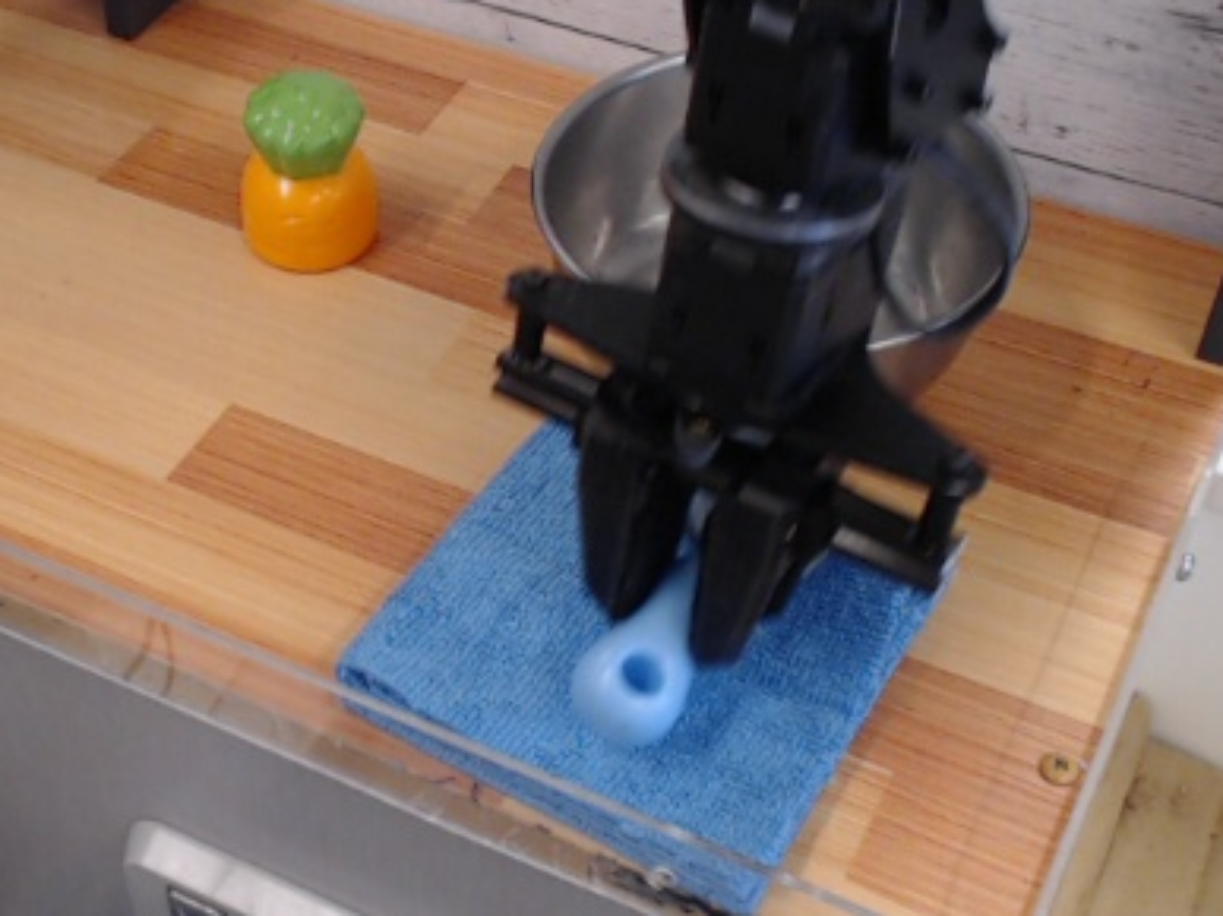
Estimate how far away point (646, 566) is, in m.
0.41
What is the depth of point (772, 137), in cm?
32.9
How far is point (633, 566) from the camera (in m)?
0.40
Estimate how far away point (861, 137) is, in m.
0.33
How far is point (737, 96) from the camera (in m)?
0.33
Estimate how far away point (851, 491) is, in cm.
37.5
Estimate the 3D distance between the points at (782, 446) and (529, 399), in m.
0.06
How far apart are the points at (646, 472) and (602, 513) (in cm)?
1.5
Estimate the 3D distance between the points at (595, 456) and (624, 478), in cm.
0.7
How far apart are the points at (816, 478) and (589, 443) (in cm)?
4.6
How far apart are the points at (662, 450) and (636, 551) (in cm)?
2.5
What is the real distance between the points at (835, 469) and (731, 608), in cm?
3.5
